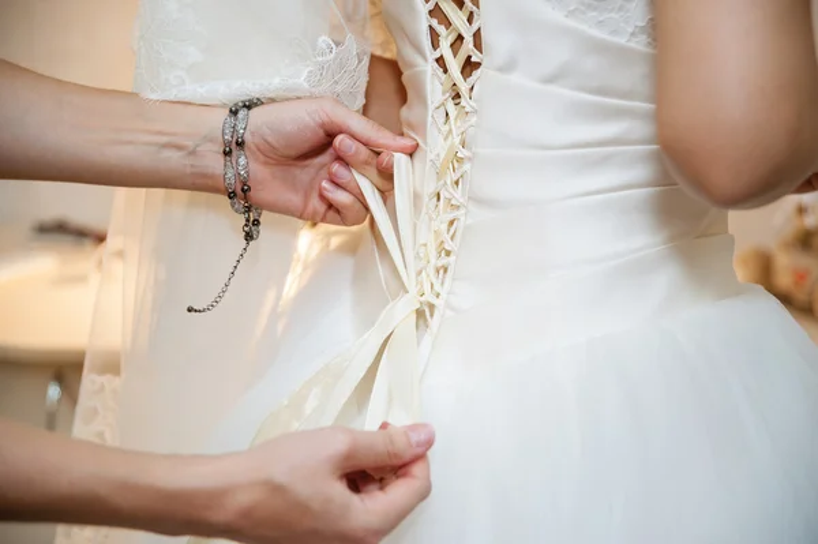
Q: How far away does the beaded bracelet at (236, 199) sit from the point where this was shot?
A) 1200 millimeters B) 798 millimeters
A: B
